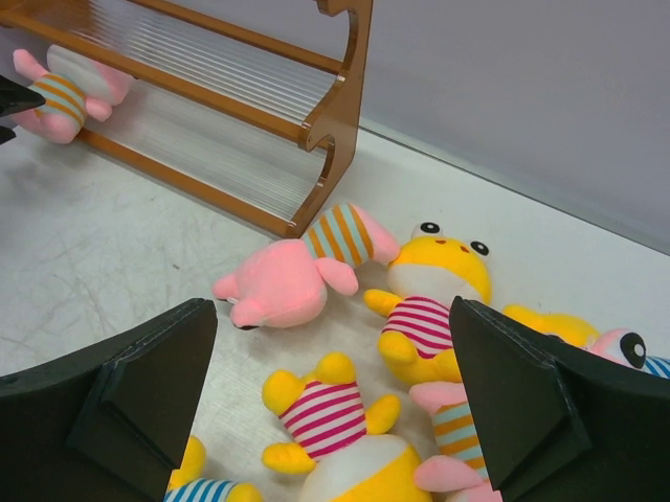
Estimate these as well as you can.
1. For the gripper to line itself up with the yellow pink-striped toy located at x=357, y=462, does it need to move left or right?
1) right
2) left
1
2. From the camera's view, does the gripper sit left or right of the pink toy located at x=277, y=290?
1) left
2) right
2
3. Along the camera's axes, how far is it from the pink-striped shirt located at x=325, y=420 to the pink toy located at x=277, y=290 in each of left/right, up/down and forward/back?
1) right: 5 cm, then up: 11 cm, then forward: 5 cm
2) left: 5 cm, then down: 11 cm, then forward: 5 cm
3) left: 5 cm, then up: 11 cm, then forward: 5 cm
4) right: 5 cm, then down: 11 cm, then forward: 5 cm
3
